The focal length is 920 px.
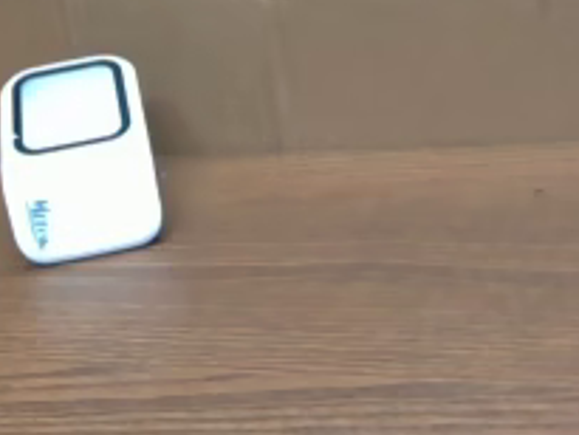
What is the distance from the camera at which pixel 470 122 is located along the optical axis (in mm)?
619

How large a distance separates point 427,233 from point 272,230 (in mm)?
92

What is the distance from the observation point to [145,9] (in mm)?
632

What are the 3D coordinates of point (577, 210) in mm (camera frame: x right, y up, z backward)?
(161, 4, -532)

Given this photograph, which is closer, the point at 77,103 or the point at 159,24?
the point at 77,103

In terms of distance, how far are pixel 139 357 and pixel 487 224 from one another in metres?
0.210

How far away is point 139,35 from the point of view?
64.2 centimetres

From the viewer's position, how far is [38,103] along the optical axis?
56.6 cm

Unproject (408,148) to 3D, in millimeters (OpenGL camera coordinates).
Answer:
(80, 48, -637)

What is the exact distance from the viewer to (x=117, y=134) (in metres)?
0.541

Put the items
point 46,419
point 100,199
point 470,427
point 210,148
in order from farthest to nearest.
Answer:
point 210,148 → point 100,199 → point 46,419 → point 470,427

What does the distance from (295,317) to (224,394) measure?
6.5 centimetres

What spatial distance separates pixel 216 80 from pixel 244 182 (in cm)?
8.2

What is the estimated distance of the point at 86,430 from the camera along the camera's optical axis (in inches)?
15.85

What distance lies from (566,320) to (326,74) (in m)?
0.258

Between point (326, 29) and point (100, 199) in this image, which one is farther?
point (326, 29)

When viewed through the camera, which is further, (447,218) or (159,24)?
(159,24)

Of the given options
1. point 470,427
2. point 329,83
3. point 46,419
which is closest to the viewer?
point 470,427

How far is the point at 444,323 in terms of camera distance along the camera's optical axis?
447 millimetres

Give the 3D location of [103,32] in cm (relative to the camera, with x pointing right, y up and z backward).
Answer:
(-13.5, 13.3, -64.8)

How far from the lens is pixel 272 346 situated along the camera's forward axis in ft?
1.460

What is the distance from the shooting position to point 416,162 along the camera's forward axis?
2.007ft

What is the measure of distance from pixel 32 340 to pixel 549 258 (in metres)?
0.272
